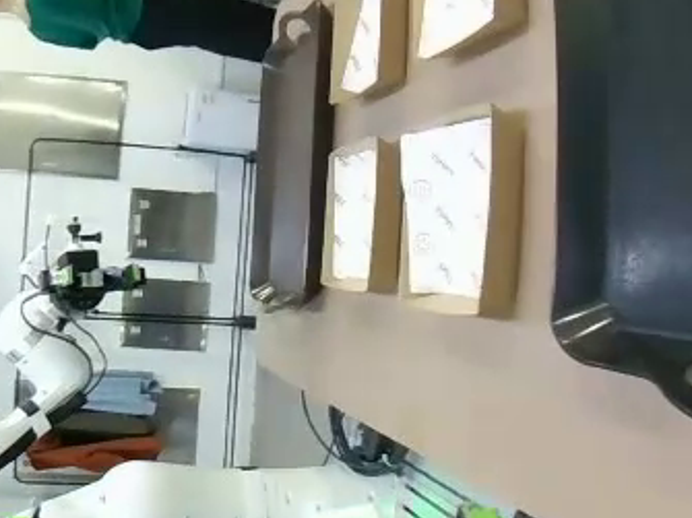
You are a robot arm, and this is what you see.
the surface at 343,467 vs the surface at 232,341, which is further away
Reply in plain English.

Of the surface at 343,467 and the surface at 232,341, the camera is farther from the surface at 232,341.

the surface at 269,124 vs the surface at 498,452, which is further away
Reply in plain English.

Of the surface at 269,124 and the surface at 498,452, the camera is farther from the surface at 269,124.

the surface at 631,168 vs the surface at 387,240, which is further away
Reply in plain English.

Of the surface at 631,168 and the surface at 387,240, the camera is farther from the surface at 387,240.

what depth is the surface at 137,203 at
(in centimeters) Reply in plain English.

The range from the camera to the surface at 137,203 is 432.4 cm.

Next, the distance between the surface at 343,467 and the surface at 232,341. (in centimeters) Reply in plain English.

distance from the surface at 343,467 to the surface at 232,341 is roughly 351.7 cm

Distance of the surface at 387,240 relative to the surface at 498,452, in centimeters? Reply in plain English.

The estimated distance from the surface at 387,240 to the surface at 498,452 is 25.3 cm.

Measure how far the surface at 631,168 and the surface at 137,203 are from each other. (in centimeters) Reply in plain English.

Measured in 3D, the distance from the surface at 631,168 to the surface at 137,203 is 418.1 cm.

